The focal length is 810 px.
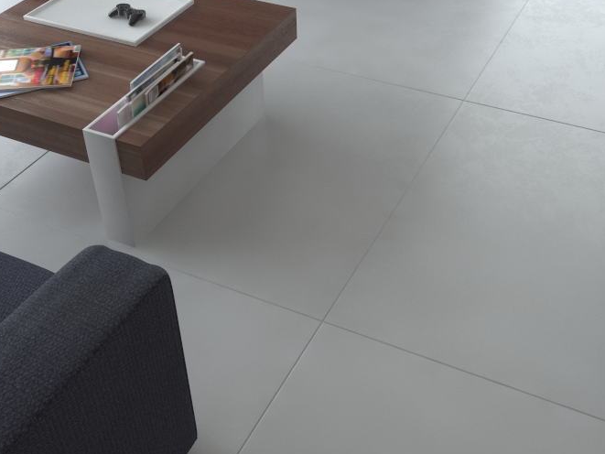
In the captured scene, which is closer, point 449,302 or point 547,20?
point 449,302

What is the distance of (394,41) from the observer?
116 inches

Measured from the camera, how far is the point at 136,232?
2103 millimetres

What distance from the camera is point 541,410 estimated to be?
5.59 feet

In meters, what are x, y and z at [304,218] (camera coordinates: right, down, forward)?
(0.01, -0.02, 2.19)

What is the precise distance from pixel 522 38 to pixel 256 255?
148 centimetres

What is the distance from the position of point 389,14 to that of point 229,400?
74.5 inches

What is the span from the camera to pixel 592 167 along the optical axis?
2339mm

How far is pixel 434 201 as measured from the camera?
2.24m

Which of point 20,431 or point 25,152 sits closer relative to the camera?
point 20,431

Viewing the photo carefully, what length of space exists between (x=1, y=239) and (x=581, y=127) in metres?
1.74

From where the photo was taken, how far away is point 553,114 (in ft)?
8.38

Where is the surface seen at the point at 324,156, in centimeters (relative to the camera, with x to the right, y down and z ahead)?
(7, -21, 241)

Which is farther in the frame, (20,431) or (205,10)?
(205,10)

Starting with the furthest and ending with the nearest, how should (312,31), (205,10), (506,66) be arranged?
1. (312,31)
2. (506,66)
3. (205,10)

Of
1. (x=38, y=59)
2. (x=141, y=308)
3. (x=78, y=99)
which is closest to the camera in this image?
(x=141, y=308)

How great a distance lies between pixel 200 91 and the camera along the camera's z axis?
6.75ft

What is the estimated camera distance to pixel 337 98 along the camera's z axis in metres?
2.66

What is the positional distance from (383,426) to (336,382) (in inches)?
5.8

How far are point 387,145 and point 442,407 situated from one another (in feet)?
3.17

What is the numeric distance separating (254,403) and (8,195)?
1036 millimetres

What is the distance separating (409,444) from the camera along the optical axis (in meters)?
1.65

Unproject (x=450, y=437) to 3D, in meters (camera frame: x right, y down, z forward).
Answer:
(0.30, 0.43, 1.66)
